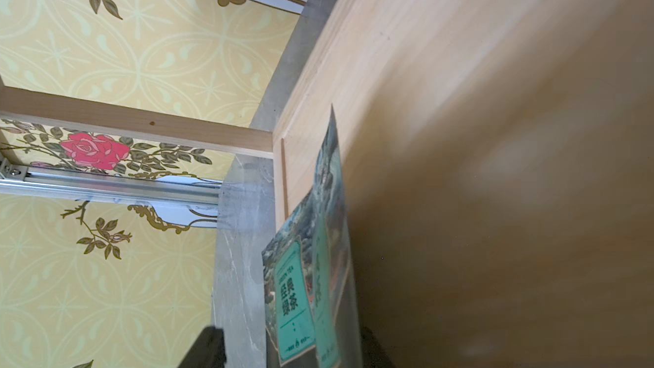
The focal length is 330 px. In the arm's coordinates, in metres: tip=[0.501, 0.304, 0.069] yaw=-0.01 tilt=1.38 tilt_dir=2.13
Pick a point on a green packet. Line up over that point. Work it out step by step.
Green packet: at (293, 302)
Spot straight below the gripper: (401, 346)
Gap right in the image ≈ -0.068 m
Gap up in the image ≈ 0.018 m
Image right, in the arm's axes = (cos(yaw), sin(yaw)) = (cos(-0.01), sin(-0.01)) = (1.000, -0.010)
Image up, in the arm's axes = (-sin(yaw), cos(yaw)) = (0.010, 1.000)
Move = gap right × image right + gap up × image up = -0.068 × (1.000, -0.010) + 0.018 × (0.010, 1.000) = (-0.068, 0.019) m
New position = tip + move = (0.501, 0.304) + (-0.068, 0.019) = (0.433, 0.323) m
Length of the move = √((-0.068)² + 0.019²) = 0.071 m
Lined up before moving (within 0.02 m)? 0.071 ≥ 0.02, so no
